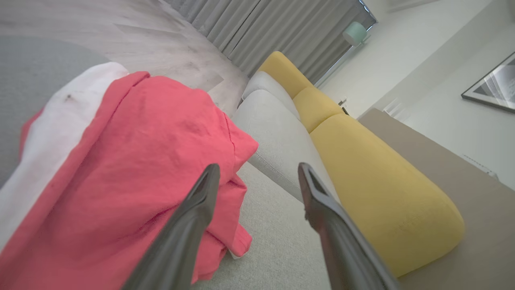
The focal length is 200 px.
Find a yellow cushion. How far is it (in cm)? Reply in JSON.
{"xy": [403, 212], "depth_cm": 70.9}
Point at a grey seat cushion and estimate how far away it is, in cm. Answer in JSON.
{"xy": [281, 264], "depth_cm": 27.2}
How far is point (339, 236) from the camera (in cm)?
6.4
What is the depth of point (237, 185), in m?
0.214
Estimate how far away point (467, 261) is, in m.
0.695
